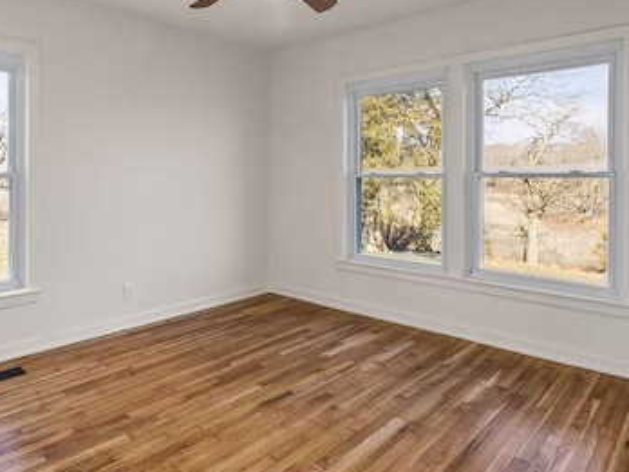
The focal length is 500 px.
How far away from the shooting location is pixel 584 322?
11.6ft

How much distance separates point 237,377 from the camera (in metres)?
3.17

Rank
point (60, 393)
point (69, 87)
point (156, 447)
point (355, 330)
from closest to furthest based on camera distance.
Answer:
point (156, 447), point (60, 393), point (69, 87), point (355, 330)

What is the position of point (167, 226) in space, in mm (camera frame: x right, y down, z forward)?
(-1295, -88, 4260)

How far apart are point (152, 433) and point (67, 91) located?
2.44m

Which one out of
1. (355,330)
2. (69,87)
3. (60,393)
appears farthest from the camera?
(355,330)

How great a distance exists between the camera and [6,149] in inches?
127

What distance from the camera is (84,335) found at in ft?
12.1

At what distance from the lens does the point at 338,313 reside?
15.2 ft

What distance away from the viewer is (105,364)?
3264 millimetres

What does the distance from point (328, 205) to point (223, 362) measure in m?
1.95

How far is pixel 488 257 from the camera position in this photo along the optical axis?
159 inches

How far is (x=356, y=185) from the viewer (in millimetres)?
4698

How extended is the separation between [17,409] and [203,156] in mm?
2576

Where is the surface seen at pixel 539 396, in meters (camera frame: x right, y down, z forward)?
(1.26, 0.90, 3.09)

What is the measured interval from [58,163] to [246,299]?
7.43 feet

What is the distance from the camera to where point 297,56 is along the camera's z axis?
4851mm

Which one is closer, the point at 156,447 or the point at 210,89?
the point at 156,447

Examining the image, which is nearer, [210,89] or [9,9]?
[9,9]

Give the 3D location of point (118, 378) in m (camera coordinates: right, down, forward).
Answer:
(-1.21, 0.87, 3.06)

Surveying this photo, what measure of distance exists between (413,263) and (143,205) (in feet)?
7.66

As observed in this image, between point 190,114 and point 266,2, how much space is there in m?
1.25

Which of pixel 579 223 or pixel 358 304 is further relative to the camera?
pixel 358 304
